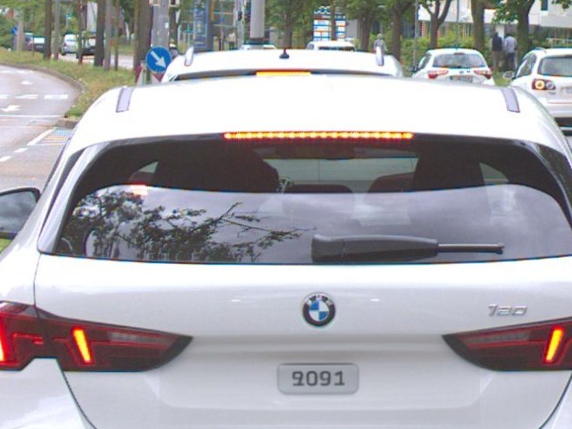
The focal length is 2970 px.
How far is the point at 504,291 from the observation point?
6.51m

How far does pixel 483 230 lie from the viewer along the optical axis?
6.59m

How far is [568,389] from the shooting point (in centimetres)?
657

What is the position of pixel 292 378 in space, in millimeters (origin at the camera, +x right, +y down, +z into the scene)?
(15, 358, 6549)

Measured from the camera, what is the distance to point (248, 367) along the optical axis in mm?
6563

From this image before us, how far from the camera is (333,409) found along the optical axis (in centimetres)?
652

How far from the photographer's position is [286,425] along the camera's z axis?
650cm

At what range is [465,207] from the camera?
6585 millimetres

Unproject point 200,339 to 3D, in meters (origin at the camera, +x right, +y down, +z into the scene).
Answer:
(-0.19, 0.27, 6.47)

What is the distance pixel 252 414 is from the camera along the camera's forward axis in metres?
6.59

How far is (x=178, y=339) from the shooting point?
647 cm
